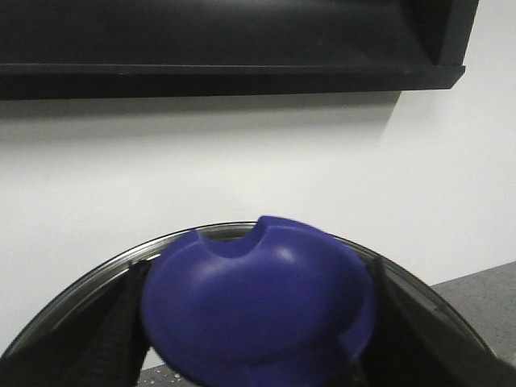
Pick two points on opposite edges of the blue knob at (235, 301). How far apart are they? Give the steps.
Actual span ≈ 5.1 cm
Edges: (142, 301), (375, 301)
Span in the image = 375 - 142 = 233 px
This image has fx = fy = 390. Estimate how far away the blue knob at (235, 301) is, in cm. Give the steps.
Distance = focal length × actual span / span in the image = 390 × 5.1 / 233 = 8.5 cm
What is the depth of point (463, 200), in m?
0.577
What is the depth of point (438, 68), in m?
0.389
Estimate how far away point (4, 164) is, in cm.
31.9
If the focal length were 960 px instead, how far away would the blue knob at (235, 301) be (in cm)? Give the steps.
Distance = focal length × actual span / span in the image = 960 × 5.1 / 233 = 21.0 cm
